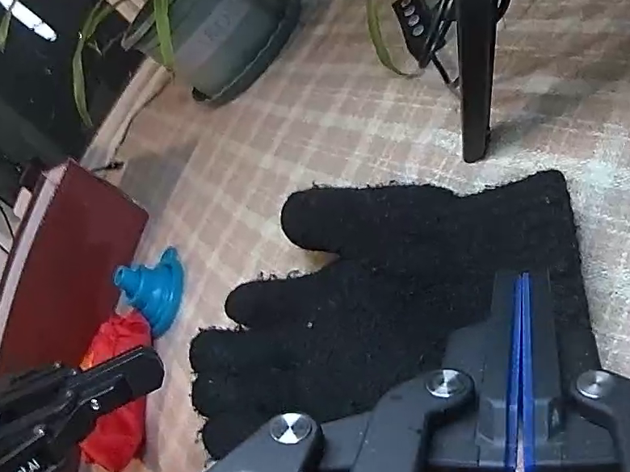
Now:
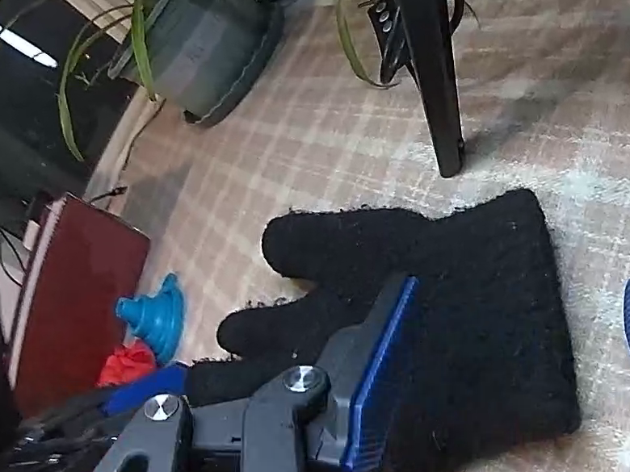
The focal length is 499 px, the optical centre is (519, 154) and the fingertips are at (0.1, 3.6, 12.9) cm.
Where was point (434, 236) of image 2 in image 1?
[462, 212]
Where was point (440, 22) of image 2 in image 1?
[491, 13]
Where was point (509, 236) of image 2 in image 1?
[542, 209]
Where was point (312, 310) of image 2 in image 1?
[332, 282]
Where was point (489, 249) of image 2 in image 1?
[520, 221]
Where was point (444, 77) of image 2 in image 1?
[486, 64]
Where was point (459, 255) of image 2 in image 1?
[487, 229]
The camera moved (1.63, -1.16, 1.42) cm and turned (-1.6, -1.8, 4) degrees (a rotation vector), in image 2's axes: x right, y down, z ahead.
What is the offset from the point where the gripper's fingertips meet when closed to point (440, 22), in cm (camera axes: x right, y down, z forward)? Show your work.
In image 1: (491, 13)
Lens distortion: small
Without the rotation = (491, 13) rotated by (1.6, 1.8, -4) degrees = (496, 0)
Shift in x = 496 - 440 = 56 px
Pixels from centre = 496 - 519 = -23 px
Depth = (focal length * move right - pixels from centre * move ahead) / shift = (499 * 1.63 - (-23) * 1.42) / 56 = (813.37 - (-32.66)) / 56 = 846.03 / 56 = 15.1 cm
Right of the camera: about -2.5 cm
Down from the camera: about -4.1 cm
From the fingertips = (right, down, depth) - fingertips = (-2.5, -4.1, 15.1) - (0.1, 3.6, 12.9) = (-2.6, -7.7, 2.2) cm
Is that point where the fingertips would close? no
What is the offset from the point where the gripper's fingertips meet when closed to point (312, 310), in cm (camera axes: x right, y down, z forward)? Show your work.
In image 1: (332, 282)
Lens distortion: too large to triangulate
Estimated depth: about 19.0 cm
Right of the camera: about -8.7 cm
Down from the camera: about 6.6 cm
From the fingertips = (right, down, depth) - fingertips = (-8.7, 6.6, 19.0) - (0.1, 3.6, 12.9) = (-8.8, 3.0, 6.1) cm
Is that point where the fingertips would close? no
